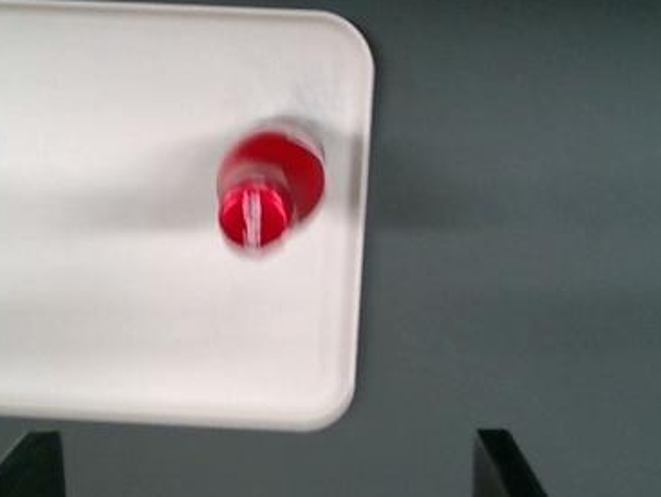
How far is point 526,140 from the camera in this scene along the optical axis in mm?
433

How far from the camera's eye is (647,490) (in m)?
0.50

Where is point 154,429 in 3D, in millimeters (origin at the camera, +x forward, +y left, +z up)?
(477, 120, -123)

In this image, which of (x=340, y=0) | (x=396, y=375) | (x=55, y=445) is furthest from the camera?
(x=396, y=375)

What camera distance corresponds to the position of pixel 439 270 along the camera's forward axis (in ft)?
1.49

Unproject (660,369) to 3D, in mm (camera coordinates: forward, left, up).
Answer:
(476, -220, -80)

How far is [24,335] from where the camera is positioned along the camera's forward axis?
1.495 ft

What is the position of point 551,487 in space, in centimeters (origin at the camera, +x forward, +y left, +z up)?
(49.7, -15.3, -16.5)

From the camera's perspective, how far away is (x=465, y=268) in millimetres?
454

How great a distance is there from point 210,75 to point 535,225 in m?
0.23

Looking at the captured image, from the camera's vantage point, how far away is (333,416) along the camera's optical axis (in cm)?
47.7

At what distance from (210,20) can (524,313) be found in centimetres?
27.3

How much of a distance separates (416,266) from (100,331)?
0.692 feet

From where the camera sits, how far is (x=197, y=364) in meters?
0.46

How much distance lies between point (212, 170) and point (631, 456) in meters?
0.34

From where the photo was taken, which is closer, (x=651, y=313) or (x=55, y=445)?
(x=55, y=445)

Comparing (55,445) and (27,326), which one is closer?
(55,445)

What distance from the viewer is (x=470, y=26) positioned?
41.4 cm

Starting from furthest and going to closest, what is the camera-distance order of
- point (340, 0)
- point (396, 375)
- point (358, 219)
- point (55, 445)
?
point (396, 375) > point (358, 219) > point (340, 0) > point (55, 445)

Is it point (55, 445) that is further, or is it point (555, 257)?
point (555, 257)

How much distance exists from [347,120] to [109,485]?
0.30 meters

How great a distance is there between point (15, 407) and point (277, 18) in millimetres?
311

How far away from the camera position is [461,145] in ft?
1.42
